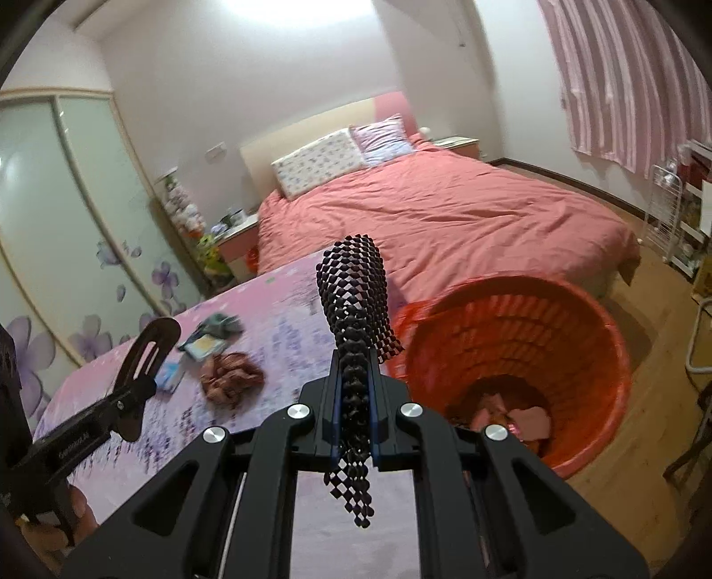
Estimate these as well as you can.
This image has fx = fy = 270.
Point (x=123, y=318) sits 119.4 centimeters from the camera.
Between point (x=189, y=288) and point (x=253, y=425), the one that lies farther from the camera is point (x=189, y=288).
The distance from the camera to point (x=420, y=418) comes out to 7.3 centimeters.
In camera coordinates, point (x=428, y=60) has a depth of 184.6 centimeters.
The actual distance between point (x=511, y=222) and point (x=428, y=60) is close to 216.0 centimeters.
Point (x=511, y=222) has a depth from the camera of 86.2 centimeters.
The distance between the lens and point (x=489, y=245) is 78.8 centimeters.
The distance of point (x=123, y=318) from point (x=253, y=425) is about 156.9 centimeters.
